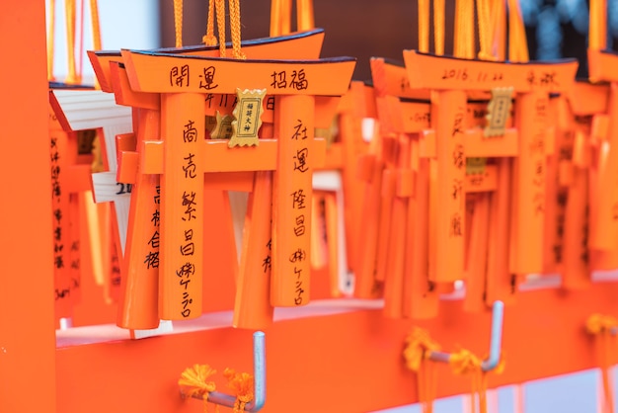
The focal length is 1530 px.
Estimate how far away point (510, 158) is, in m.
1.239
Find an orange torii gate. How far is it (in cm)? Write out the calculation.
Location: (148, 126)
Edge pixels: (118, 322), (228, 46)
Apparent span = √((228 − 118)² + (322 − 46)²) = 297 px
Physical span ≈ 20.5 cm
Depth = focal length × physical span / apparent span = 1530 × 20.5 / 297 = 105.6 cm
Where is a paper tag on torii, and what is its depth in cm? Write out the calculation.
Location: (247, 118)
Edge pixels: (241, 145), (254, 89)
Apparent span = √((254 − 241)² + (145 − 89)²) = 57 px
Physical span ≈ 4.0 cm
Depth = focal length × physical span / apparent span = 1530 × 4.0 / 57 = 107.4 cm
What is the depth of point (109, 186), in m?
1.096
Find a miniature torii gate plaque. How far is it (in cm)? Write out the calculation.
Location: (192, 163)
Edge pixels: (195, 315), (241, 62)
Apparent span = √((241 − 195)² + (315 − 62)²) = 257 px
Physical span ≈ 17.7 cm
Depth = focal length × physical span / apparent span = 1530 × 17.7 / 257 = 105.4 cm
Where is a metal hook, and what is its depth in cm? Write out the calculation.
Location: (493, 341)
Edge pixels: (441, 362), (503, 315)
Apparent span = √((503 − 441)² + (362 − 315)²) = 78 px
Physical span ≈ 6.2 cm
Depth = focal length × physical span / apparent span = 1530 × 6.2 / 78 = 121.6 cm
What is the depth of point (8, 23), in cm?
101.1
